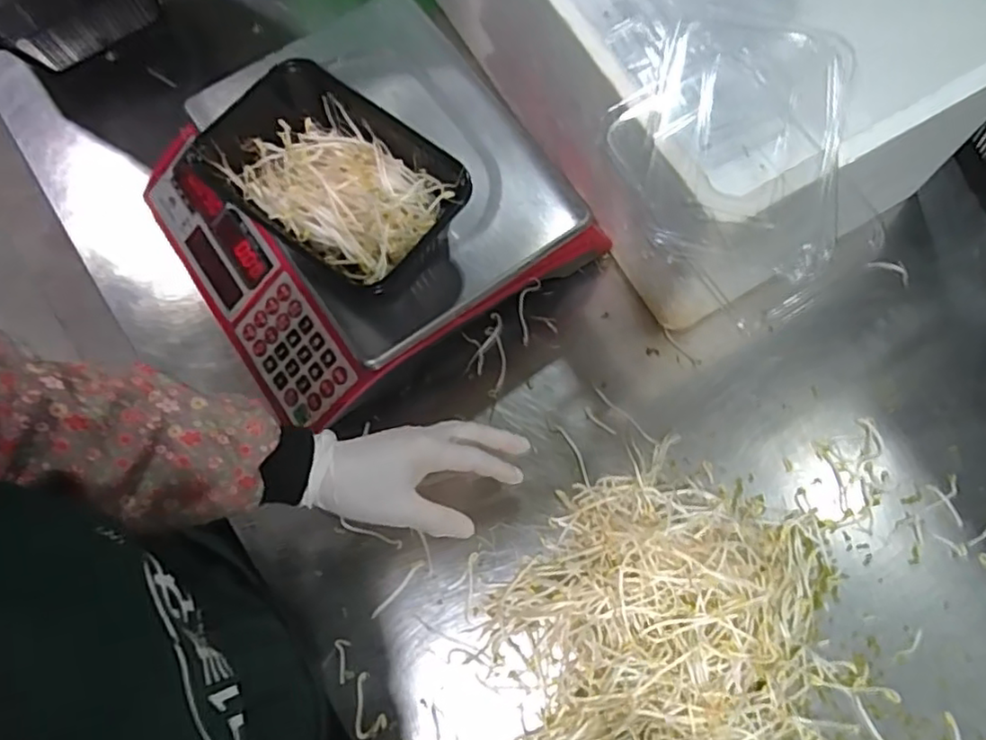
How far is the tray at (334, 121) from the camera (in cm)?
47.5
